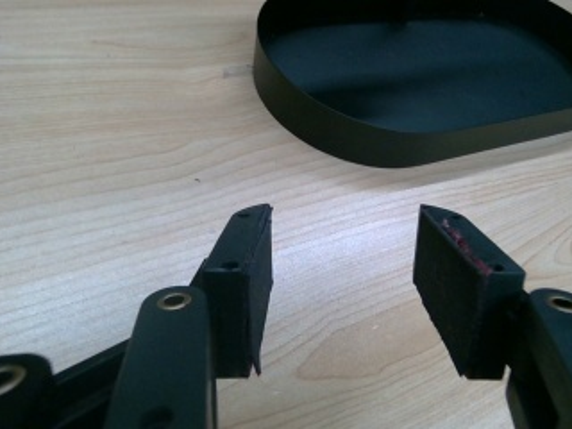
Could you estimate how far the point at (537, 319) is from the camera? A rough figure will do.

6 cm.

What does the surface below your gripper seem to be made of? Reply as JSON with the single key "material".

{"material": "wood"}

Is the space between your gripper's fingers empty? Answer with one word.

Yes

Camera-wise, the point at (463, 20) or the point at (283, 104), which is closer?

The point at (283, 104).

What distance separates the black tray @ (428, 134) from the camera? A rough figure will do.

20 cm.

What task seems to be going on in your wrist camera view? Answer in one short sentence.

No clear task is under way; the open gripper is just hovering near a tray with nothing in its grasp.

